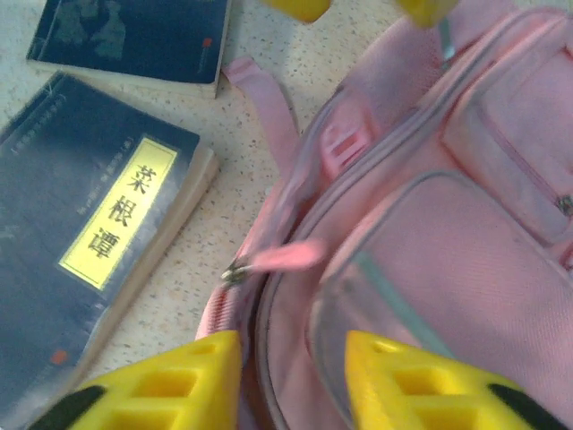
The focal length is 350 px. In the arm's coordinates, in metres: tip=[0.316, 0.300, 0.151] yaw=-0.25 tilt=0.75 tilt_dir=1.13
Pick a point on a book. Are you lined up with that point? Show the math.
Book: at (102, 179)
Spot straight below the gripper: (263, 334)
Offset right in the image: about -0.098 m
Offset up in the image: about 0.092 m
Image right, in the arm's axes = (cos(yaw), sin(yaw)) = (cos(-0.25), sin(-0.25)) = (0.969, -0.247)
Image up, in the arm's axes = (-sin(yaw), cos(yaw)) = (0.247, 0.969)
Move = offset right * image right + offset up * image up = -0.098 * (0.969, -0.247) + 0.092 * (0.247, 0.969) = (-0.072, 0.113) m
Goal = tip + move = (0.316, 0.300) + (-0.072, 0.113) = (0.244, 0.413) m
Distance to move = sqrt((-0.072)^2 + 0.113^2) = 0.134 m
Lined up (within 0.02 m)? 0.134 >= 0.02, so no
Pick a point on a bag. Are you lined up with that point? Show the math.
Bag: at (413, 224)
Spot straight below the gripper: (263, 334)
Offset right in the image: about 0.083 m
Offset up in the image: about 0.056 m
Image right, in the arm's axes = (cos(yaw), sin(yaw)) = (cos(-0.25), sin(-0.25)) = (0.969, -0.247)
Image up, in the arm's axes = (-sin(yaw), cos(yaw)) = (0.247, 0.969)
Move = offset right * image right + offset up * image up = 0.083 * (0.969, -0.247) + 0.056 * (0.247, 0.969) = (0.094, 0.034) m
Goal = tip + move = (0.316, 0.300) + (0.094, 0.034) = (0.410, 0.334) m
Distance to move = sqrt(0.094^2 + 0.034^2) = 0.100 m
Lined up (within 0.02 m)? 0.100 >= 0.02, so no
